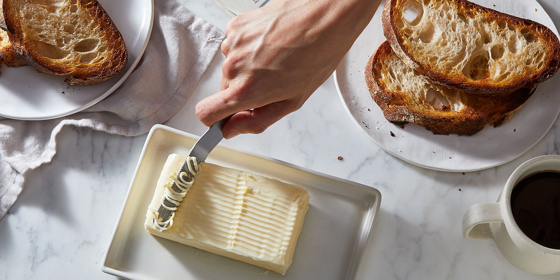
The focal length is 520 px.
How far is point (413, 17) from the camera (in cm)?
43.8
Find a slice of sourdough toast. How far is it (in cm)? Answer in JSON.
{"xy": [434, 98], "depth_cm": 42.5}
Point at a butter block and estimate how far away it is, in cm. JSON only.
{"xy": [234, 214], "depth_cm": 38.2}
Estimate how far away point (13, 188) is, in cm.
42.8
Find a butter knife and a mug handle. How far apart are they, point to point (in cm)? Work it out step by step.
Butter knife: at (200, 155), depth ≈ 38.4 cm
Mug handle: at (481, 220), depth ≈ 36.4 cm
Offset across the image ≈ 20.6 cm
Depth offset = 38.4 - 36.4 = 2.0 cm
Total distance = √(offset across the image² + depth offset²) = √(20.6² + 2.0²) = 20.7 cm
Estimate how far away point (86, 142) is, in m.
0.44
